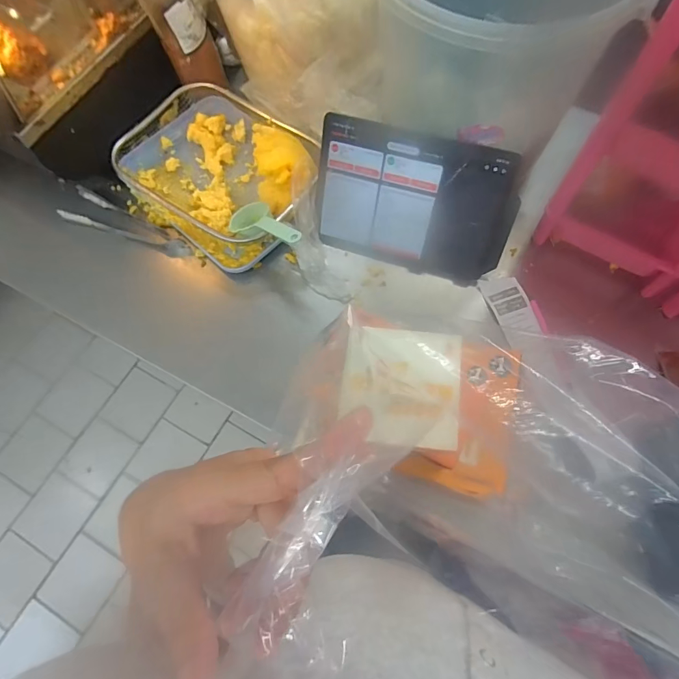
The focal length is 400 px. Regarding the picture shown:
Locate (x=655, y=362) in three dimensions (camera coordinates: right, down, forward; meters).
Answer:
(0.408, 0.029, 0.481)

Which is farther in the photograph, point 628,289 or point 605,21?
point 628,289

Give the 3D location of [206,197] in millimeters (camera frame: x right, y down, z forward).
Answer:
(-193, -211, 605)

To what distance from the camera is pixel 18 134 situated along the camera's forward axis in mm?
529

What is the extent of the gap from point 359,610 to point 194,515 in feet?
0.38

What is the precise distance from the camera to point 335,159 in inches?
20.91

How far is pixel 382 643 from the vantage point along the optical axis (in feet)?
0.64

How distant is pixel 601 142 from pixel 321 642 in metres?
0.52

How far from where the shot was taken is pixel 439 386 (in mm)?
354

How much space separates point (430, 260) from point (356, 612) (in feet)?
1.48

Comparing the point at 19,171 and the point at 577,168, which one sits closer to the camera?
the point at 577,168

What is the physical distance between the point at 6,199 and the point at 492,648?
32.57 inches

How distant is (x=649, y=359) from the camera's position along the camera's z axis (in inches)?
19.18

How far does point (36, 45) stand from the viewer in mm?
529

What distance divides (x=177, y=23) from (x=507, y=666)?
0.79 metres

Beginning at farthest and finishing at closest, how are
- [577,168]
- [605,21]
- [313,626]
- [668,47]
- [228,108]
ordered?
1. [228,108]
2. [577,168]
3. [605,21]
4. [668,47]
5. [313,626]

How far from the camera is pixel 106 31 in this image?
57.0 cm

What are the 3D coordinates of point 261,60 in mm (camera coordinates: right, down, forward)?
(-112, -412, 602)

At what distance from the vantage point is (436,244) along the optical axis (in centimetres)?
54.3

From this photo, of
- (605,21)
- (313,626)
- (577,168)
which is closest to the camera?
(313,626)

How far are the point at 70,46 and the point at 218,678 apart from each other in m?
0.74

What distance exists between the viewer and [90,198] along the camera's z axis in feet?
2.09

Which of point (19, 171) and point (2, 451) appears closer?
point (19, 171)
